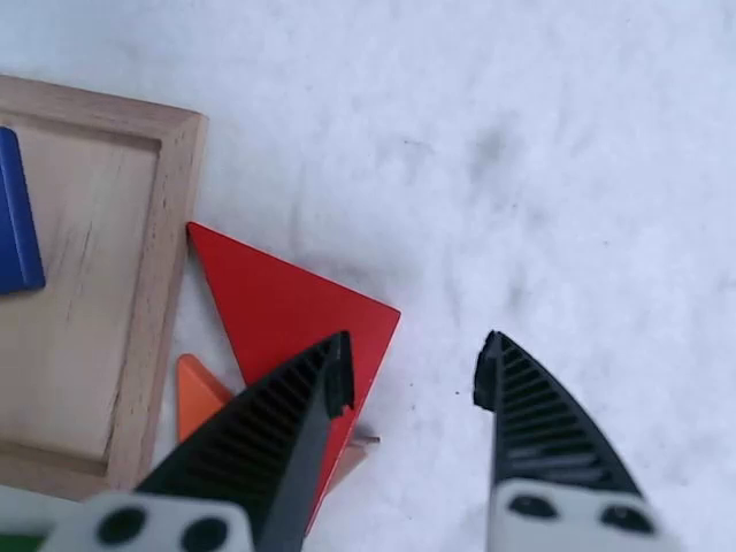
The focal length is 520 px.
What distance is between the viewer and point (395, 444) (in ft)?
0.535

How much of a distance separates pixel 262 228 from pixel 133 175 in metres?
0.041

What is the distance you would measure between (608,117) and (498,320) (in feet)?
0.229

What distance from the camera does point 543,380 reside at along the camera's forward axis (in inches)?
4.18

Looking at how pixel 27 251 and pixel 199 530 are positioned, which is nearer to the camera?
pixel 199 530

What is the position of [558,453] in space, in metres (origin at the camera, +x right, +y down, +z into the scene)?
(0.030, 0.030, 0.088)

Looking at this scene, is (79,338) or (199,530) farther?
(79,338)

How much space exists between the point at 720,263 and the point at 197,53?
17.2 cm

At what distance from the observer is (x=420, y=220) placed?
0.159 m

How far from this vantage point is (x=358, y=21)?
0.156 metres

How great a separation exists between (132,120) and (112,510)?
11.3cm

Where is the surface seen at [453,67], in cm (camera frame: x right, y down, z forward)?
(2.3, -6.3, 15.7)

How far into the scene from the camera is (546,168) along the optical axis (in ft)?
0.521

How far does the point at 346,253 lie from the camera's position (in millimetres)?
159

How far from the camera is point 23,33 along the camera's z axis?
0.510 feet

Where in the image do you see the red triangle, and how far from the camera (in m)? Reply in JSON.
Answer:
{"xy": [288, 312], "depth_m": 0.151}

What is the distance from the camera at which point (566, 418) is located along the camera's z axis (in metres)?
0.096

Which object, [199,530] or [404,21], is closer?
[199,530]
